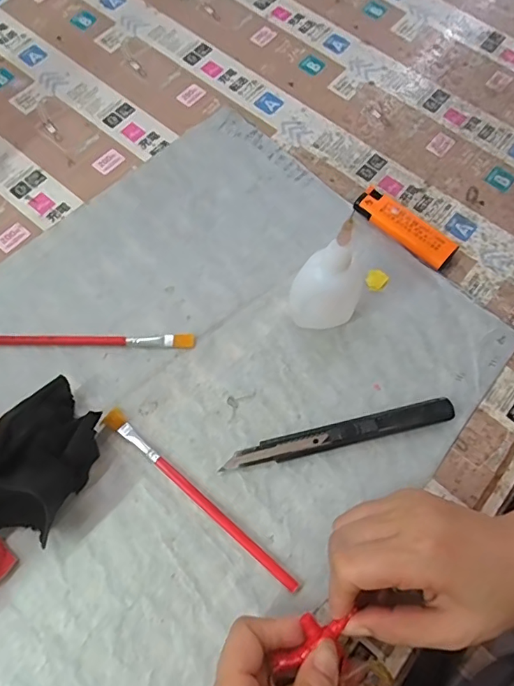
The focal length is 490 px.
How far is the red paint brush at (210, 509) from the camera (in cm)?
28.9
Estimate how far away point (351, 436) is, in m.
0.300
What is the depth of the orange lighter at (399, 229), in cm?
36.2
